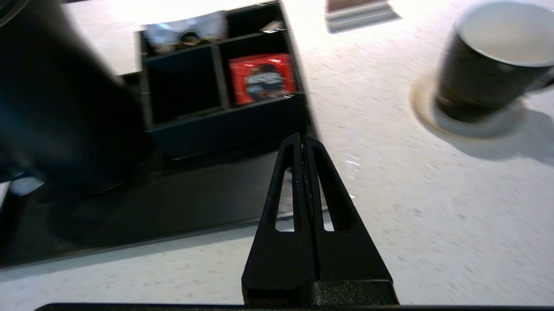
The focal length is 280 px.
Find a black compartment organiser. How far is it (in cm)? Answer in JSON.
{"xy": [197, 123], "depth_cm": 27.7}
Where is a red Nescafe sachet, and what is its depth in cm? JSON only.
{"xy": [262, 76], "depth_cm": 31.1}
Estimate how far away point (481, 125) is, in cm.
31.3
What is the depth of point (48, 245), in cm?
29.5
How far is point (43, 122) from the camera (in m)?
0.227
